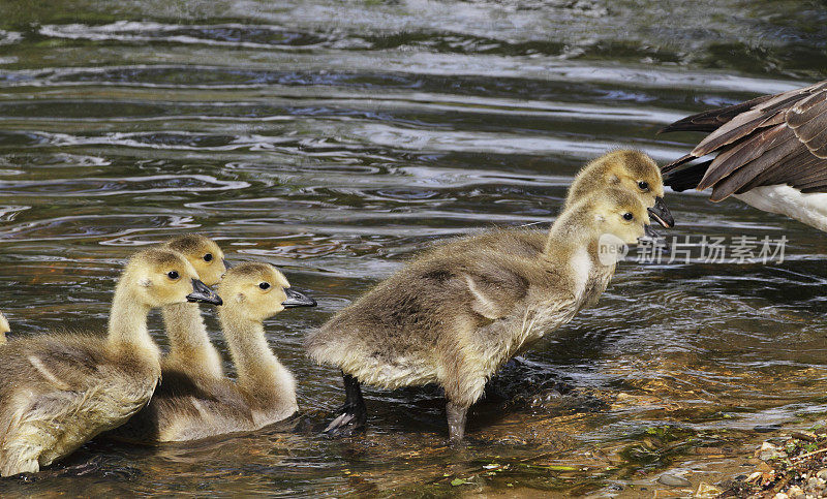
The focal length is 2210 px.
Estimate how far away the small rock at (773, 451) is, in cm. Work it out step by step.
Opposite edges: (758, 448), (786, 457)
Real size: about 14.4 cm
Size in the image = sqrt((786 - 758)^2 + (457 - 448)^2) = 29 px
Depth = focal length * real size / size in the image = 2210 * 14.4 / 29 = 1097.4 cm
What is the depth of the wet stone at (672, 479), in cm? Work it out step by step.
Opposite edges: (659, 477), (690, 485)
Real size: about 15.3 cm
Size in the image = sqrt((690 - 659)^2 + (485 - 477)^2) = 32 px
Depth = focal length * real size / size in the image = 2210 * 15.3 / 32 = 1056.7 cm
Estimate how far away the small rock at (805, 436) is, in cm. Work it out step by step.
Opposite edges: (791, 435), (816, 438)
Real size: about 12.7 cm
Size in the image = sqrt((816 - 791)^2 + (438 - 435)^2) = 25 px
Depth = focal length * real size / size in the image = 2210 * 12.7 / 25 = 1122.7 cm
